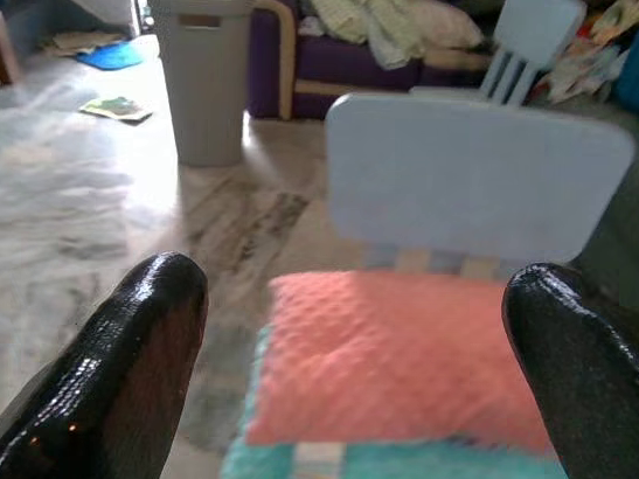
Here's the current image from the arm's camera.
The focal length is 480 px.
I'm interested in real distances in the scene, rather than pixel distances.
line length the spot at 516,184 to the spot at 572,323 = 56.3 centimetres.
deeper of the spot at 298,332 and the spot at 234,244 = The spot at 234,244.
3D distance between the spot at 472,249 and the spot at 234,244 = 81.4 centimetres.
